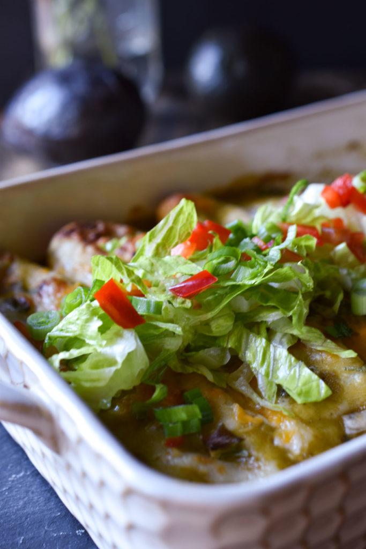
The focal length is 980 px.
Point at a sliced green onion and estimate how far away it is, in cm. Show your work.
Location: (177, 413)
Endpoints: (155, 415), (200, 411)
Apparent span = √((200 - 155)² + (415 - 411)²) = 45 px
Physical span ≈ 1.7 cm
Depth = focal length × physical span / apparent span = 980 × 1.7 / 45 = 37.0 cm
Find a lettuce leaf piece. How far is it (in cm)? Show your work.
Location: (277, 365)
Endpoints: (231, 333), (324, 398)
Apparent span = √((324 - 231)² + (398 - 333)²) = 113 px
Physical span ≈ 4.5 cm
Depth = focal length × physical span / apparent span = 980 × 4.5 / 113 = 39.0 cm
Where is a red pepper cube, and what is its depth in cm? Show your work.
Location: (118, 305)
Endpoints: (102, 286), (135, 326)
Apparent span = √((135 - 102)² + (326 - 286)²) = 52 px
Physical span ≈ 2.1 cm
Depth = focal length × physical span / apparent span = 980 × 2.1 / 52 = 39.6 cm
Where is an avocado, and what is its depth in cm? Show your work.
Location: (239, 73)
Endpoints: (185, 71), (292, 75)
Apparent span = √((292 - 185)² + (75 - 71)²) = 107 px
Physical span ≈ 8.6 cm
Depth = focal length × physical span / apparent span = 980 × 8.6 / 107 = 78.8 cm
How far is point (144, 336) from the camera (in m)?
0.389
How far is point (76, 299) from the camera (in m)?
0.413
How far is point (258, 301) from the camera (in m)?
0.403
